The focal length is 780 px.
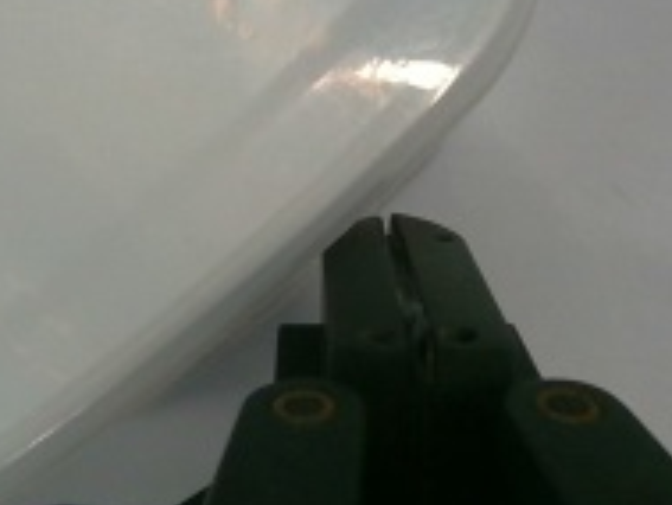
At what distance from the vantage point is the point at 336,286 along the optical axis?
9.4 centimetres

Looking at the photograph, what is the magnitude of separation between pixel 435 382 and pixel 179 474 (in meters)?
0.077

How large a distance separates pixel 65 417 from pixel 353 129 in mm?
70

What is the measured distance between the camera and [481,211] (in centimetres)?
14.5

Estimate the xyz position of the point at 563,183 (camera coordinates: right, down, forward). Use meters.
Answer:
(0.042, -0.013, 0.144)

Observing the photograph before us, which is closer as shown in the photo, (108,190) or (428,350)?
(428,350)

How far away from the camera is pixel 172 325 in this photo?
0.436 feet

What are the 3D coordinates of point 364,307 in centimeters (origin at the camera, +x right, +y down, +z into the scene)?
(0.3, 0.6, 8.9)

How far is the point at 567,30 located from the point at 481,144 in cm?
2.8

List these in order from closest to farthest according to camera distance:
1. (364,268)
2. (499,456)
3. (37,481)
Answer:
1. (499,456)
2. (364,268)
3. (37,481)

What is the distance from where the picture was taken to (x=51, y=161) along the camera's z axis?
150 millimetres

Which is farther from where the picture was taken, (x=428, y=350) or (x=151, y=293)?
(x=151, y=293)

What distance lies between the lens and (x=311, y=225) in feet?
0.440

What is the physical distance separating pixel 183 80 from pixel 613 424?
10.8 centimetres

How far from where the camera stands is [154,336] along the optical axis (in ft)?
0.435

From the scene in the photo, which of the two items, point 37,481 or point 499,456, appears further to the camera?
point 37,481

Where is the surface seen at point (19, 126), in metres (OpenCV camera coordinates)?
(-0.063, -0.025, 0.151)

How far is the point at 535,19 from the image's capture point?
14.7cm

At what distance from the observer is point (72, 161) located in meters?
0.150

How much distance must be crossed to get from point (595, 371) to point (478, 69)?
5.9 centimetres

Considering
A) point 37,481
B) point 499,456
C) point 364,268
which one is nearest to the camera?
point 499,456

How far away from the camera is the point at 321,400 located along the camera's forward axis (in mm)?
76

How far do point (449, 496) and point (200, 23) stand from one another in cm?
10.7
